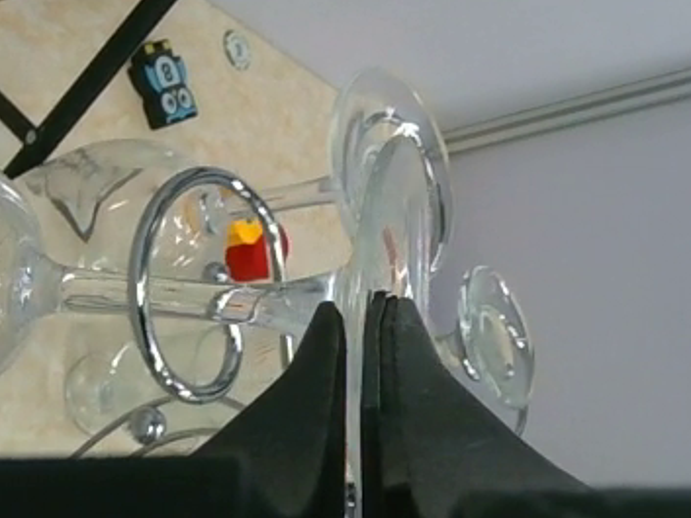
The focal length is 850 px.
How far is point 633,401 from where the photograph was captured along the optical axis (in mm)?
1018

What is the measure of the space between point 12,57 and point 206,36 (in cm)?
24.4

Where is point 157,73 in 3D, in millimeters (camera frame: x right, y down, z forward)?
(-154, -153, 691)

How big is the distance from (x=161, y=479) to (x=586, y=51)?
1007 mm

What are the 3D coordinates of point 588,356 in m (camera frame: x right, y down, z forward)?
(0.303, 0.121, 1.054)

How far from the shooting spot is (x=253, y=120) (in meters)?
0.84

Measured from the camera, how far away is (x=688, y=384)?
0.99 metres

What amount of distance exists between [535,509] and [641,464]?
105.0 cm

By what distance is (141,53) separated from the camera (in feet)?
2.24

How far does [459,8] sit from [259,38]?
0.689ft

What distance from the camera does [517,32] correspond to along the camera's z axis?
0.92 m

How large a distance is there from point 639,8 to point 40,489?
94.9cm

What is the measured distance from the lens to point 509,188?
44.84 inches

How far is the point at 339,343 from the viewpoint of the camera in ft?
0.39

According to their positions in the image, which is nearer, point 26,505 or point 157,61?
point 26,505

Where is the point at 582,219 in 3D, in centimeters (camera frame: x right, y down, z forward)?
(30.6, -5.1, 108.4)

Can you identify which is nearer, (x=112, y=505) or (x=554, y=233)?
(x=112, y=505)

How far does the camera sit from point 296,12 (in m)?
0.84

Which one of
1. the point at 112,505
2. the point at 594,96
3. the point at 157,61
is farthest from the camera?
the point at 594,96

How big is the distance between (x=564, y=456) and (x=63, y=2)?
2.527 feet

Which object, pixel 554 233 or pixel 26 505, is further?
pixel 554 233

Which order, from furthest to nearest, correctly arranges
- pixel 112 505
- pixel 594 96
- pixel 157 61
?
1. pixel 594 96
2. pixel 157 61
3. pixel 112 505

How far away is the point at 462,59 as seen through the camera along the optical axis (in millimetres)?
968
